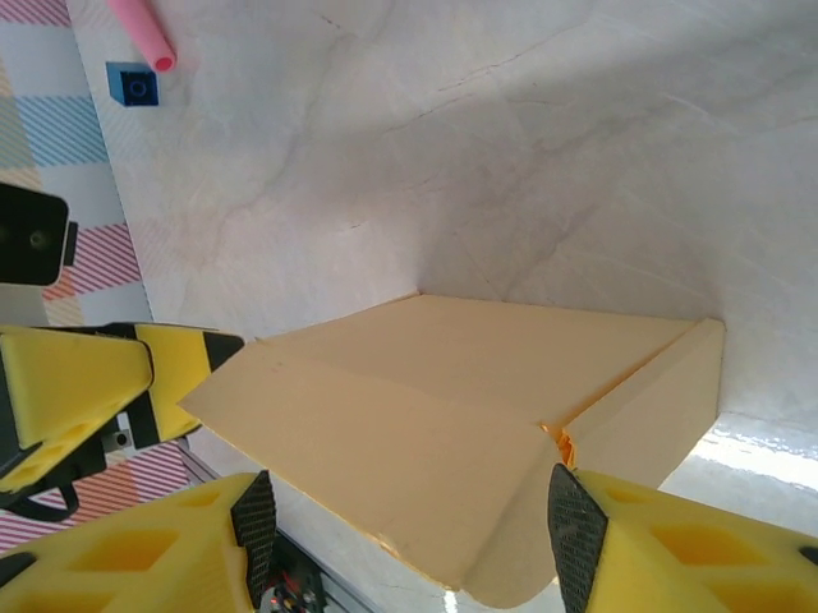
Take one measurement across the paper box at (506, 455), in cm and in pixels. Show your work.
Physical size ≈ 15.2 cm
Opposite edges: (214, 429), (671, 470)
Size in the image = sqrt((671 - 214)^2 + (470 - 429)^2) = 459 px
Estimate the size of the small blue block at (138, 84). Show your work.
Physical size ≈ 4.3 cm
Opposite edges: (109, 84), (157, 84)
Size in the image = 157 - 109 = 48 px
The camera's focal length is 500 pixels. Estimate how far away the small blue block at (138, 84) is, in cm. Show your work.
Distance = focal length * physical size / size in the image = 500 * 4.3 / 48 = 44.8 cm
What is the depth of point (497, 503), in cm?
10.8
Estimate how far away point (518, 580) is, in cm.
11.1
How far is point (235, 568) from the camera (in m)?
0.074
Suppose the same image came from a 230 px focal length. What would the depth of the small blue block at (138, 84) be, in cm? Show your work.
Distance = focal length * physical size / size in the image = 230 * 4.3 / 48 = 20.6 cm
